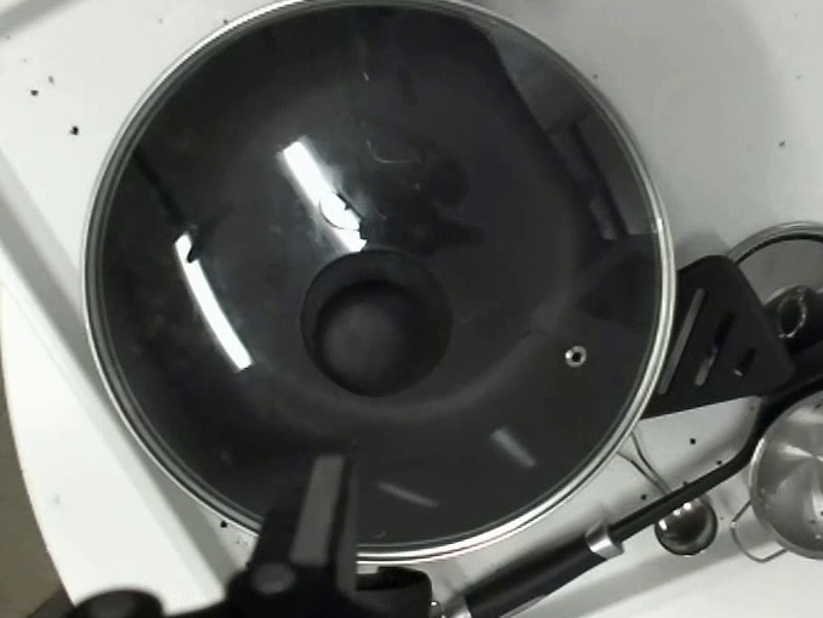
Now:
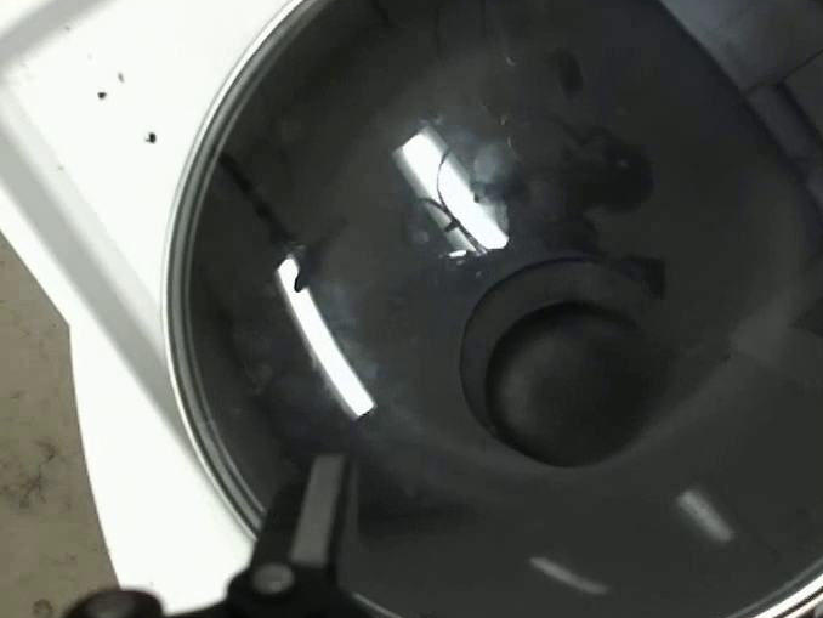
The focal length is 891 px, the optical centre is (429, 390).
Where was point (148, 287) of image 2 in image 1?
[68, 252]
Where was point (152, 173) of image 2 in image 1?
[74, 158]
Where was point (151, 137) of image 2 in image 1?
[74, 130]
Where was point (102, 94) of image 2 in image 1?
[34, 91]
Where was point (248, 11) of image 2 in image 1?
[161, 34]
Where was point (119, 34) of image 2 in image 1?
[52, 43]
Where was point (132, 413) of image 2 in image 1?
[50, 358]
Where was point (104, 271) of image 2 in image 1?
[31, 237]
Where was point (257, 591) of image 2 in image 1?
on the gripper
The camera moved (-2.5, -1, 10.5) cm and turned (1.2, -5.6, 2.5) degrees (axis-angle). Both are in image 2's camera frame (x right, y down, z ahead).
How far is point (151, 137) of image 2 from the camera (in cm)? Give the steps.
Same point in image 1: (74, 130)
Lens distortion: small
Corrected for the turn = (74, 130) rotated by (-1.2, 5.6, -2.5) degrees = (163, 172)
Shift in y = 172 - 137 = 35 px
Pixels from centre = 172 - 390 = -218 px
Depth = (focal length * move down - pixels from centre * move ahead) / shift = (891 * (-1) - (-218) * 10.5) / 35 = (-891 - (-2289)) / 35 = 1398 / 35 = 39.9 cm
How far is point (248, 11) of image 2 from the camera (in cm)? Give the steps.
Same point in image 1: (161, 34)
Lens distortion: small
Corrected for the turn = (161, 34) rotated by (-1.2, 5.6, -2.5) degrees = (241, 74)
Shift in y = 74 - 11 = 63 px
Pixels from centre = 74 - 390 = -316 px
Depth = (focal length * move down - pixels from centre * move ahead) / shift = (891 * (-1) - (-316) * 10.5) / 63 = (-891 - (-3318)) / 63 = 2427 / 63 = 38.5 cm
